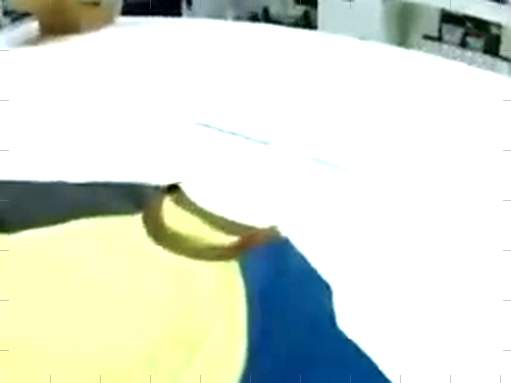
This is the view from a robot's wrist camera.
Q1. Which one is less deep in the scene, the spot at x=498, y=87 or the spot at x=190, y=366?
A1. the spot at x=190, y=366

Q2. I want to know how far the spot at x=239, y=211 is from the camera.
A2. approximately 38.8 cm

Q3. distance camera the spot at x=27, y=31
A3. approximately 140.1 cm

